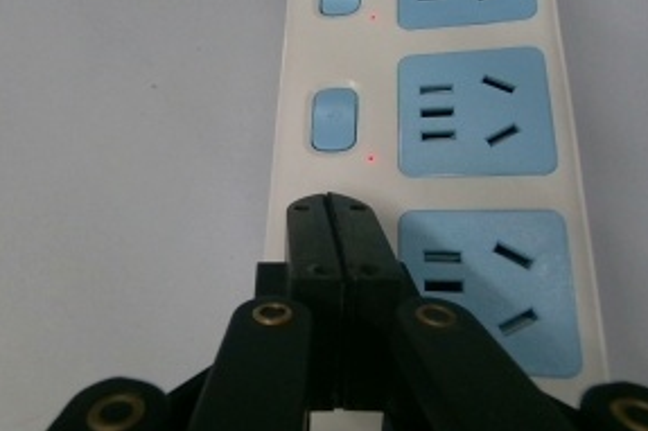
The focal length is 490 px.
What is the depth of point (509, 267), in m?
0.101
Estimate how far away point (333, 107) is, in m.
0.125
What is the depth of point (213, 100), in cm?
17.0
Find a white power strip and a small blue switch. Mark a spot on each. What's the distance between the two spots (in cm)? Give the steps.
White power strip: pixel (425, 122), depth ≈ 11.7 cm
Small blue switch: pixel (339, 1), depth ≈ 13.7 cm
Difference in the image plane ≈ 4.1 cm
Depth difference = 13.7 − 11.7 = 2.0 cm
Straight-line distance = √(difference in the image plane² + depth difference²) = √(4.1² + 2.0²) = 4.6 cm
